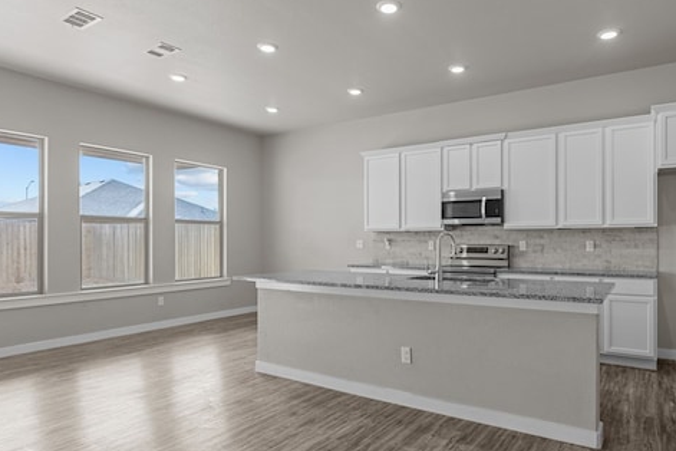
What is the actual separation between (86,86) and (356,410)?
476cm

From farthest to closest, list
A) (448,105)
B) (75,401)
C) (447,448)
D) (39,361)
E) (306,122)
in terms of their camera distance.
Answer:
(306,122) → (448,105) → (39,361) → (75,401) → (447,448)

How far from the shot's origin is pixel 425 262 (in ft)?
19.2

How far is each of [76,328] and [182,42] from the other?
140 inches

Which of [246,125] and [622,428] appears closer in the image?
[622,428]

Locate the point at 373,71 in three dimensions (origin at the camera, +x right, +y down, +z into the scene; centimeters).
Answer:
(39, -159, 468)

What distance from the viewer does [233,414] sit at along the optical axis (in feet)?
10.4

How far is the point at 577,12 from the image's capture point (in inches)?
129

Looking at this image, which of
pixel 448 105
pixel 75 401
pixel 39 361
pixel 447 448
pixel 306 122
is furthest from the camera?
pixel 306 122

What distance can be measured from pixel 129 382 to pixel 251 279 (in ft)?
4.44

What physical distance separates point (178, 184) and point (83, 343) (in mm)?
2409

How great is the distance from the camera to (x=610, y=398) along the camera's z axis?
3204mm

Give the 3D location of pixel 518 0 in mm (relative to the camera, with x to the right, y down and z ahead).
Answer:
(1310, -1617, 3167)

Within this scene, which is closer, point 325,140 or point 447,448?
point 447,448

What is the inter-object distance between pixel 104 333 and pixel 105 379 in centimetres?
189

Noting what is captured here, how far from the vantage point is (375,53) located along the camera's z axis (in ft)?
13.9

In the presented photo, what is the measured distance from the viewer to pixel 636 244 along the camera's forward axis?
14.0 ft

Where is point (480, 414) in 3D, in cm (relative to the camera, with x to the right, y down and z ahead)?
(95, 126, 287)

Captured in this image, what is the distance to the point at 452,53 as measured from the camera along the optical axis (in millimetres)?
4167

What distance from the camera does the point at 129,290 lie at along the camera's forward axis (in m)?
5.99

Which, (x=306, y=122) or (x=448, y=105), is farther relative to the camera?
(x=306, y=122)

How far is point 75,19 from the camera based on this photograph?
148 inches

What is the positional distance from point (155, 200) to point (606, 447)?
19.1 feet
